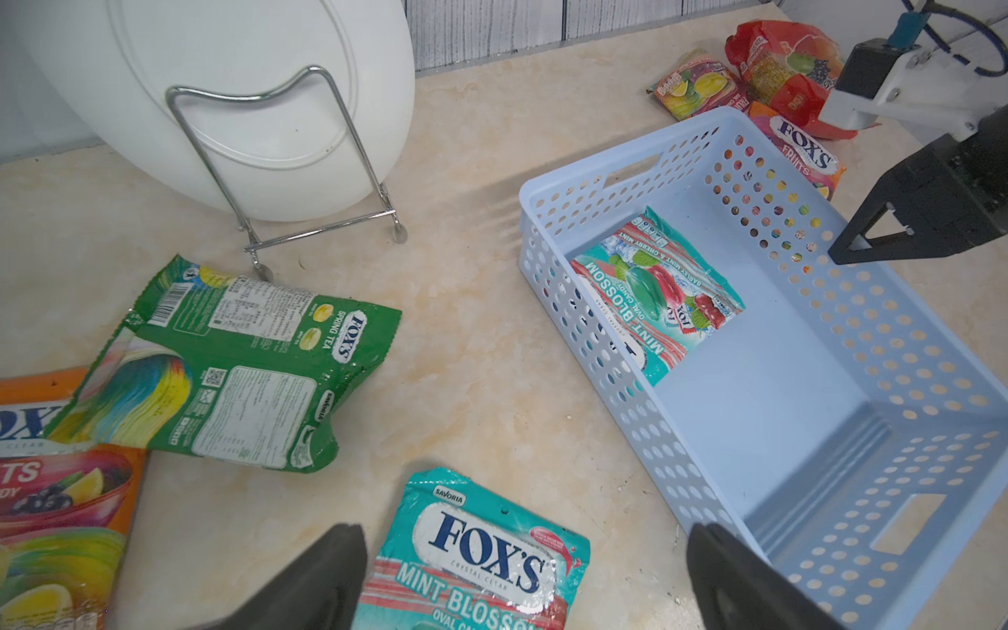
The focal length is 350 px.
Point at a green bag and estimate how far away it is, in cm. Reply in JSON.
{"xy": [229, 364], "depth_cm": 24.5}
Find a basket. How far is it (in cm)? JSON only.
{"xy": [820, 434], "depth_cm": 31.0}
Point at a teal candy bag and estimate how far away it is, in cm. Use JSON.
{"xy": [478, 565], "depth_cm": 22.8}
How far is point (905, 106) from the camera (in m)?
0.23
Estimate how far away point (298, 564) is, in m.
0.07
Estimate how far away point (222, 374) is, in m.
0.24
